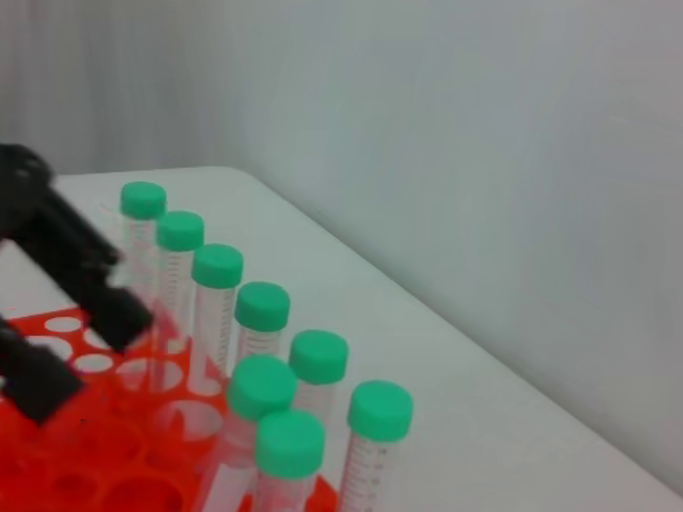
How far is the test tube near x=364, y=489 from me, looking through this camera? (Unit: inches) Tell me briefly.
Roughly 11.3 inches.
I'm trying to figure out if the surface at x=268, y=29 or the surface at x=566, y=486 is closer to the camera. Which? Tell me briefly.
Closer: the surface at x=566, y=486
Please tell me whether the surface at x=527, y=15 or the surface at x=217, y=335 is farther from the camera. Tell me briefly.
Looks like the surface at x=527, y=15.
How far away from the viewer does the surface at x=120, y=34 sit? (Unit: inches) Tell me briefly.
Approximately 35.5 inches.
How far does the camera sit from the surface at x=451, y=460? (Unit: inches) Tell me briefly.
The surface at x=451, y=460 sits about 16.3 inches away.
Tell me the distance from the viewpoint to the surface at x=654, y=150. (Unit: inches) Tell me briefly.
The surface at x=654, y=150 sits about 16.4 inches away.
